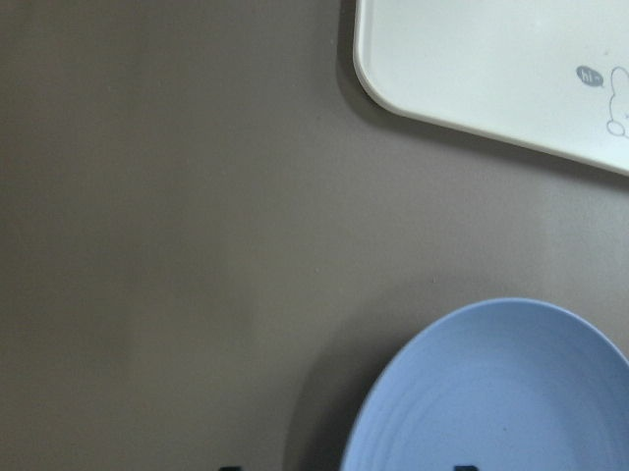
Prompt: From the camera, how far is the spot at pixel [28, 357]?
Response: 21.5 centimeters.

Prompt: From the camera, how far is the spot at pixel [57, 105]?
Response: 23.9 centimeters.

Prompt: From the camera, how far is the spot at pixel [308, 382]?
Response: 25.6 centimeters.

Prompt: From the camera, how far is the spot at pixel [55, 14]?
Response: 24.4 centimeters.

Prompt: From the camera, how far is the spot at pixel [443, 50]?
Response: 33.0 centimeters.

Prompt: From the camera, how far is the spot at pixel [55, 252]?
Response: 22.7 centimeters.

